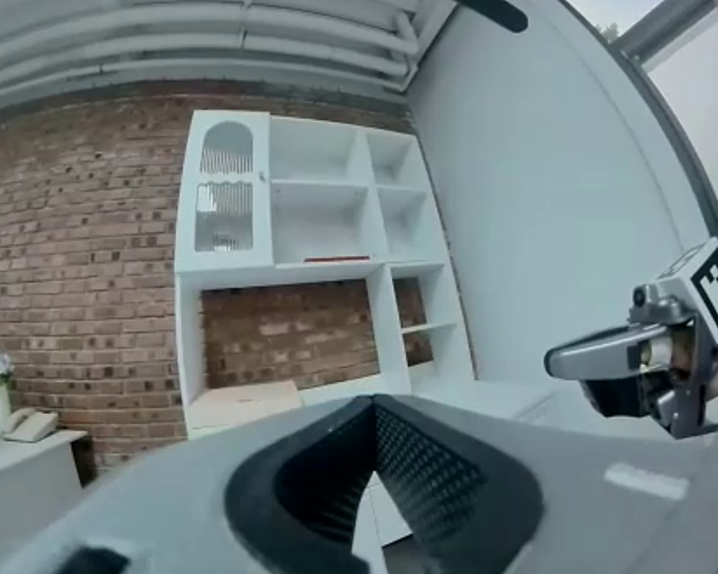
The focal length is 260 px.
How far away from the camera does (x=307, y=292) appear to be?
1123 mm

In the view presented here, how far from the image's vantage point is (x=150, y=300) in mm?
891

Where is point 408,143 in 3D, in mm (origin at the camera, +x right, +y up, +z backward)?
(245, 701, -1173)

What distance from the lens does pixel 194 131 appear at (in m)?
0.768

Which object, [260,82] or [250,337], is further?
[260,82]

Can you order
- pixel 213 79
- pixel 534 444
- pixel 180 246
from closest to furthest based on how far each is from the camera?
1. pixel 534 444
2. pixel 180 246
3. pixel 213 79

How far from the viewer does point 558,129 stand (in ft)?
2.614

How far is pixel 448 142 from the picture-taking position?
4.487ft

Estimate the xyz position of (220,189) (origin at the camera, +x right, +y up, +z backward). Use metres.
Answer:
(-0.457, 0.317, -0.772)

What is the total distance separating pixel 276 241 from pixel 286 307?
0.280m

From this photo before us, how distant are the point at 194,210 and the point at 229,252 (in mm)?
185

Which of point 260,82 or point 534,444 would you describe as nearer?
point 534,444

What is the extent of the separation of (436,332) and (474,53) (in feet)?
4.895

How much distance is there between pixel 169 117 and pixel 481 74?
64.86 inches

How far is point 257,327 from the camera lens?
1021 millimetres

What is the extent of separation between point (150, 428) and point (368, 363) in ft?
3.063

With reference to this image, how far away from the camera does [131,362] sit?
81.8 cm

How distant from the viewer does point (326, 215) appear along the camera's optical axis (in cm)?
115.6

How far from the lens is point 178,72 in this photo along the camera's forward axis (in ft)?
3.438

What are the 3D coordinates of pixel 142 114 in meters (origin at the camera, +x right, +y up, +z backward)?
(-1.144, 0.889, -0.979)

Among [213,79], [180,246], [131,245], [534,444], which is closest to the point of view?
[534,444]

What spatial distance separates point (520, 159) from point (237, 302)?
4.478ft
